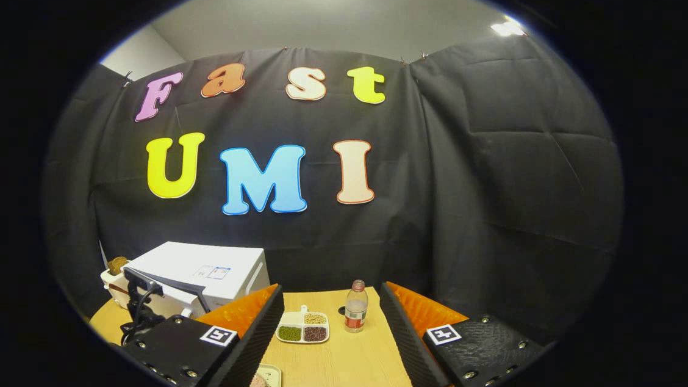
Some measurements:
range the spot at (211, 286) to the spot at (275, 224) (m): 0.412
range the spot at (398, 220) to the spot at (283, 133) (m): 0.612
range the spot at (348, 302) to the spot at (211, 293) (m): 0.340
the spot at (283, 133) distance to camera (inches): 28.0
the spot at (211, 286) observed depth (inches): 12.0
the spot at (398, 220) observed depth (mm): 789
